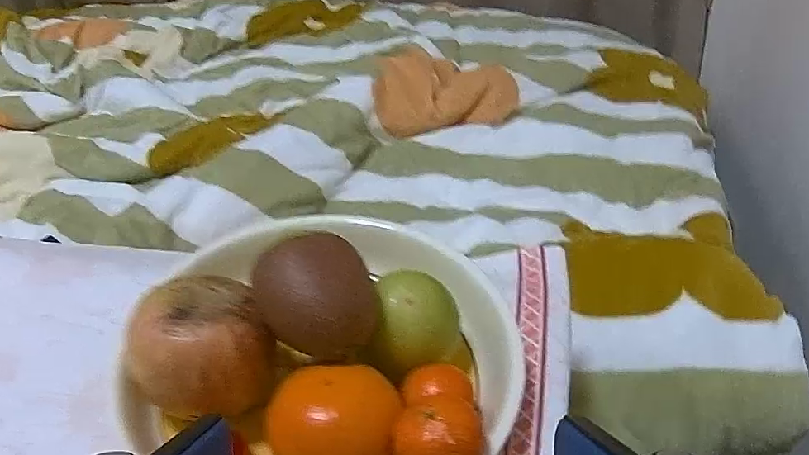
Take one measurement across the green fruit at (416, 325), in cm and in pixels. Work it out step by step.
Actual span ≈ 4.5 cm
Edges: (411, 369), (423, 272)
Apparent span = sqrt((423 - 411)^2 + (369 - 272)^2) = 98 px
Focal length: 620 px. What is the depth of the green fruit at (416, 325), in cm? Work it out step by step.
Depth = focal length * actual span / apparent span = 620 * 4.5 / 98 = 28.5 cm
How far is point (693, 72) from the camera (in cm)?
115.3
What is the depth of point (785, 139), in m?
0.78
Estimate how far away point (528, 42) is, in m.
1.04
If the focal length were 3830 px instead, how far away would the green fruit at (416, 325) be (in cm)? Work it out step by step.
Depth = focal length * actual span / apparent span = 3830 * 4.5 / 98 = 175.9 cm
